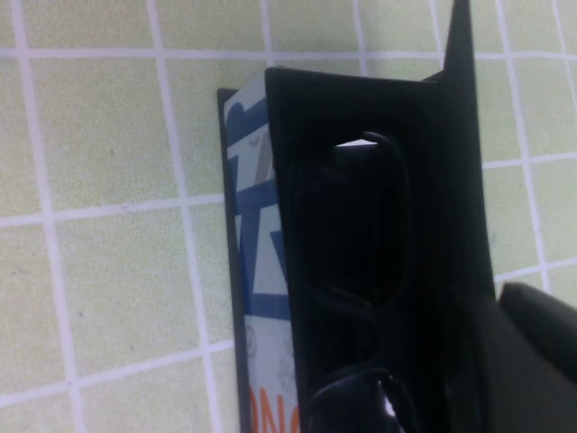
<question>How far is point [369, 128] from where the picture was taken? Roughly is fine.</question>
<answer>The z-distance from the camera to point [369, 128] is 17 cm.</answer>
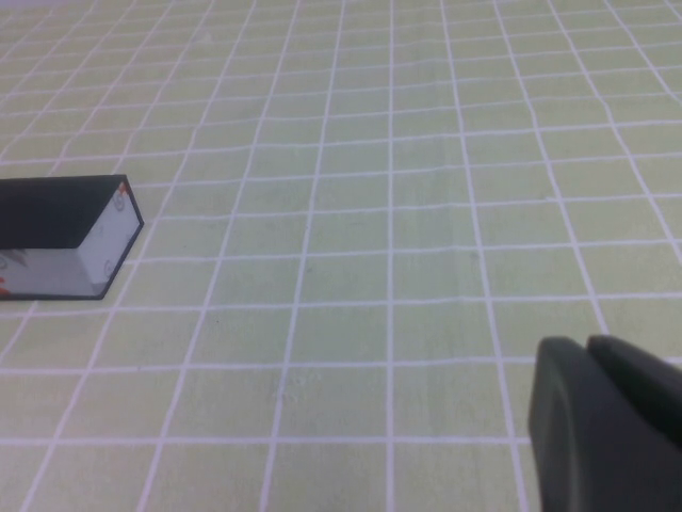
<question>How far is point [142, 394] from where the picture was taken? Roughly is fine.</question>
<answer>The z-distance from the camera to point [142, 394] is 29 cm.</answer>
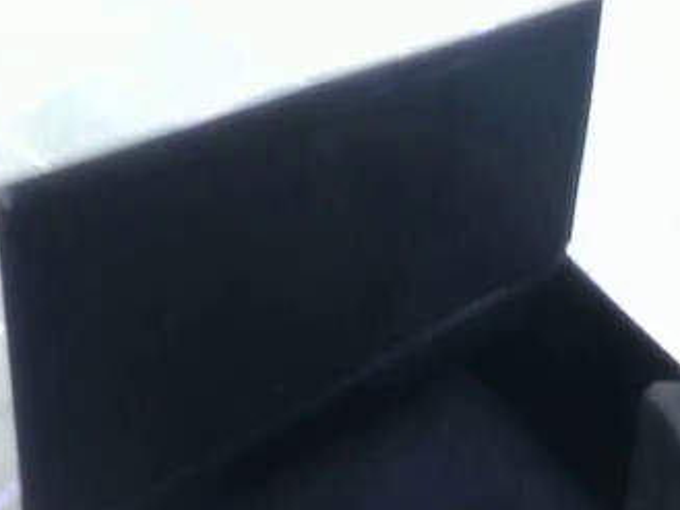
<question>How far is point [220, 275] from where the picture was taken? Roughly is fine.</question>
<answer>The z-distance from the camera to point [220, 275] is 23 cm.</answer>
